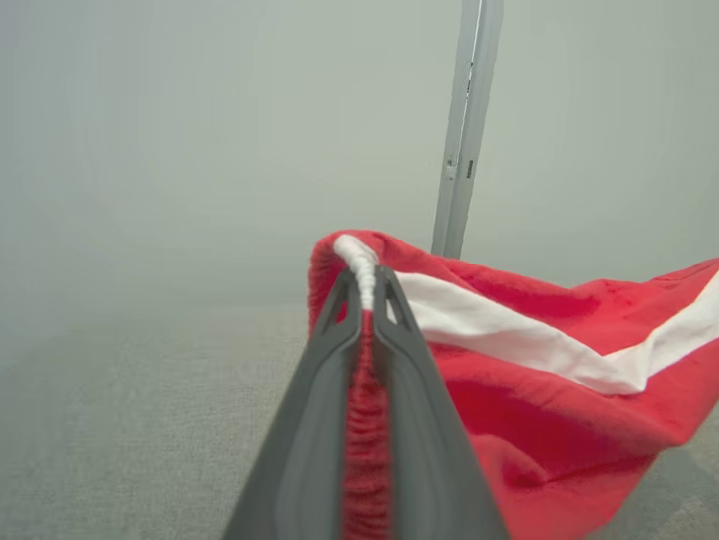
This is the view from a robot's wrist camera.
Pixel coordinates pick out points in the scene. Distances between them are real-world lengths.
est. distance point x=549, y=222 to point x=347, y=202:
45 cm.
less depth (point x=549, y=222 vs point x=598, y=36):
Point x=598, y=36.
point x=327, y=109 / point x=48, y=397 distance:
55 cm.
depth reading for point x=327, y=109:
63 cm.
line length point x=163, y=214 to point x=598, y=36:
87 cm.
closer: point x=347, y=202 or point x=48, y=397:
Point x=48, y=397.
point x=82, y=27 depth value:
52 cm.
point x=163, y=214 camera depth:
66 cm.
